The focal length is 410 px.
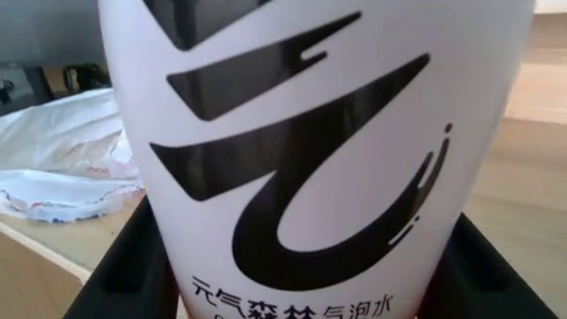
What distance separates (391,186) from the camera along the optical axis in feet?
0.21

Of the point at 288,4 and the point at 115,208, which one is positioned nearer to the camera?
the point at 288,4

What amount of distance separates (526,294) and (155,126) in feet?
0.24

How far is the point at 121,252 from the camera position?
0.08 meters

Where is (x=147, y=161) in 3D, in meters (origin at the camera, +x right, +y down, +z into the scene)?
(-0.024, 0.000, 0.069)

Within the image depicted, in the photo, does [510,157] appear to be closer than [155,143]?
No

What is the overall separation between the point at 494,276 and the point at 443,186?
0.096 ft

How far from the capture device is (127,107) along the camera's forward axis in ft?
0.22

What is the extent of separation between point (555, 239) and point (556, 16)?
301 mm

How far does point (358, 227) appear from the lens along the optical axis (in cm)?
6.6

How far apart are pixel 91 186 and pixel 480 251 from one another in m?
0.47

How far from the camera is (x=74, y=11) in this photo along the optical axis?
0.86 meters

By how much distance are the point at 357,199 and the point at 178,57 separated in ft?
0.11

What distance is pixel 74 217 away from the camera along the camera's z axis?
0.47 m

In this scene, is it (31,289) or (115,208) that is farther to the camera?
(31,289)

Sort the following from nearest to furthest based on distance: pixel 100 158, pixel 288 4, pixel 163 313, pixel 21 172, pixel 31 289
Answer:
pixel 288 4, pixel 163 313, pixel 21 172, pixel 100 158, pixel 31 289

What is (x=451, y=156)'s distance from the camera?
0.215 feet

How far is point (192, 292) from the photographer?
81 mm

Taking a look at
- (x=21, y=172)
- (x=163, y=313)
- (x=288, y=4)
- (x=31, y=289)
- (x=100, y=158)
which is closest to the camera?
(x=288, y=4)

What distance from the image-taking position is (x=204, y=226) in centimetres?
6.8

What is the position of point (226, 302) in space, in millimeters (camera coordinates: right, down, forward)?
(-11, 27, 76)

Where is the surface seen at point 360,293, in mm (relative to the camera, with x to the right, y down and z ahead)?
(14, 24, 73)

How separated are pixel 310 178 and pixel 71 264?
42.2 centimetres
